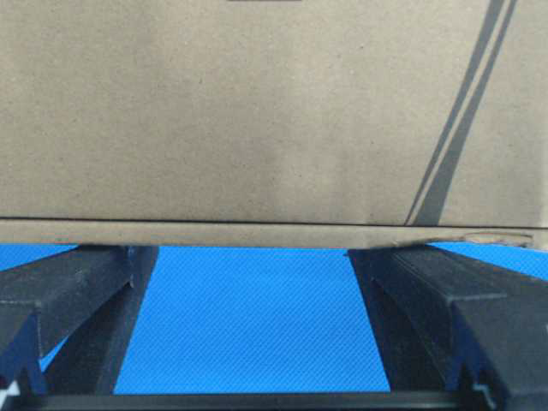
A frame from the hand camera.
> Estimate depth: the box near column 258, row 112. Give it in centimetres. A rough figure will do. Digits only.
11
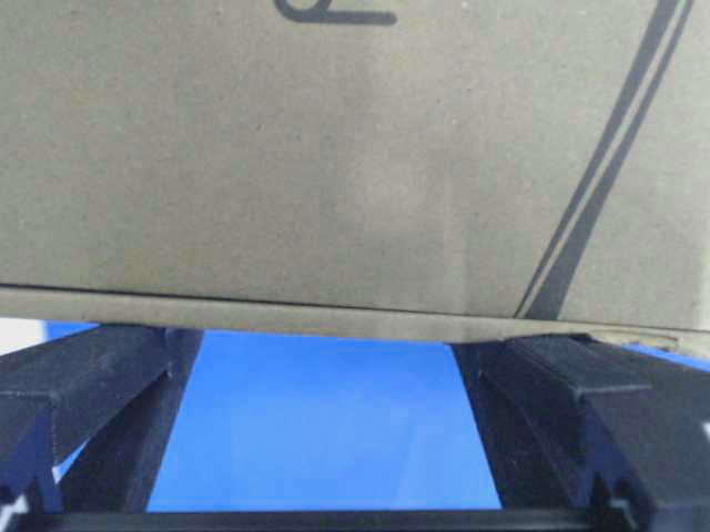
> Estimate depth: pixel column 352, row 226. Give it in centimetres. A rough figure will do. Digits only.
12
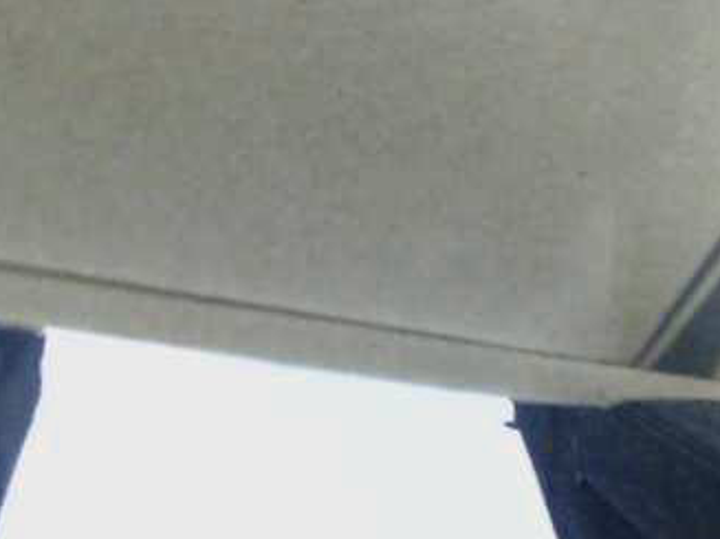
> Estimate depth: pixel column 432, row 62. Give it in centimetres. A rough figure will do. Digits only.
11
